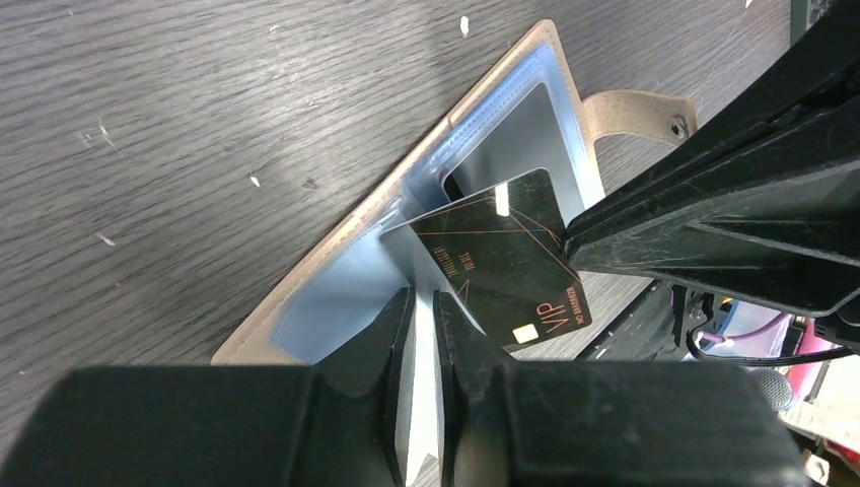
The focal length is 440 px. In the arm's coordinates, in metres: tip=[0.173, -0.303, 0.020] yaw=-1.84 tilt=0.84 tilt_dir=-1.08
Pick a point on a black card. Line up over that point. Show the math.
Black card: at (491, 237)
Spot straight below the gripper: (406, 290)
Offset right in the picture ≈ 0.014 m
Offset up in the picture ≈ 0.023 m
Picture right, in the arm's axes = (cos(yaw), sin(yaw)) = (cos(-1.84), sin(-1.84)) = (-0.266, -0.964)
Picture up, in the arm's axes = (-sin(yaw), cos(yaw)) = (0.964, -0.266)
Move = offset right × picture right + offset up × picture up = 0.014 × (-0.266, -0.964) + 0.023 × (0.964, -0.266) = (0.018, -0.020) m
New position = tip + move = (0.173, -0.303) + (0.018, -0.020) = (0.191, -0.323) m
Distance to move = √(0.018² + (-0.020)²) = 0.027 m
Lined up before the move (within 0.02 m)? 0.027 ≥ 0.02, so no
